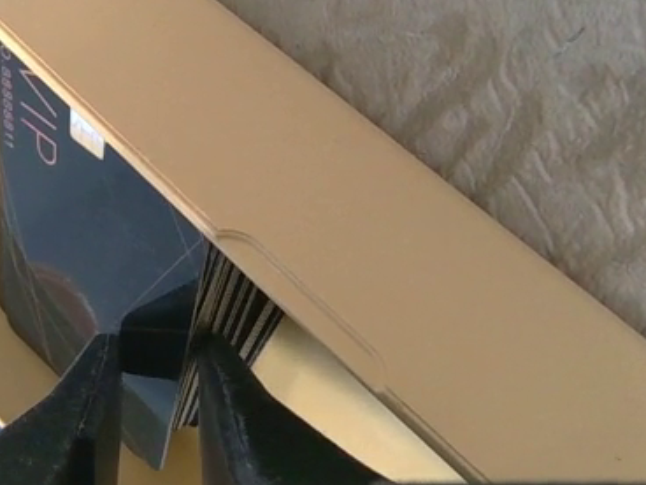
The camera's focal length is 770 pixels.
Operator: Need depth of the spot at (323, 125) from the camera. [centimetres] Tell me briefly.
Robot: 11.1 centimeters or so.
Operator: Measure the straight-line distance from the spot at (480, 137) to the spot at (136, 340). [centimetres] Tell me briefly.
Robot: Looks like 6.9 centimeters.
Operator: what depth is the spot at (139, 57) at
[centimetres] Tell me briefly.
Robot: Close to 10.4 centimeters.
